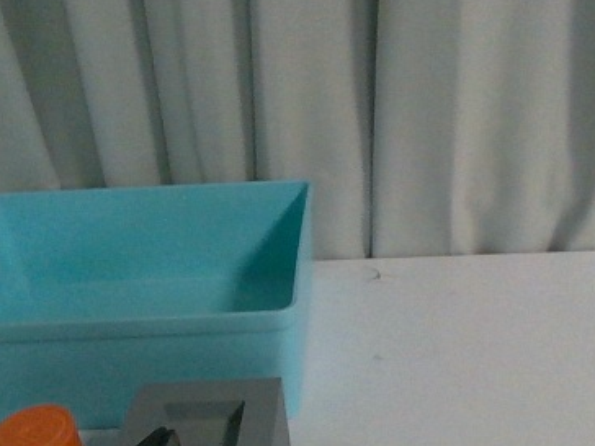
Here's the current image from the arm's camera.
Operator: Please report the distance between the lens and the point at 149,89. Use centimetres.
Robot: around 63.0 centimetres
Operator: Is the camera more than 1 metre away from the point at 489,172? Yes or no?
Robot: no
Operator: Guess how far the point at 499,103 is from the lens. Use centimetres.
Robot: around 61.6 centimetres
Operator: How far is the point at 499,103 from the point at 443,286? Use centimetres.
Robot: around 18.4 centimetres
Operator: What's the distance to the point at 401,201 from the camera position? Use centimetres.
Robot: around 66.1 centimetres
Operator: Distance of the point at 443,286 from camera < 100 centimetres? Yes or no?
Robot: yes
